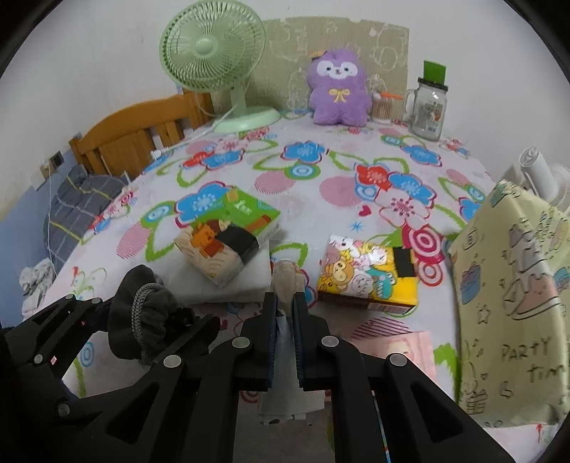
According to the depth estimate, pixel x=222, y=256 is 14.4 cm from the camera.
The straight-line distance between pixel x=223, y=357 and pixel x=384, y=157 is 35.3 cm.
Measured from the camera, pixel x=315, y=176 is 27.8 cm away.
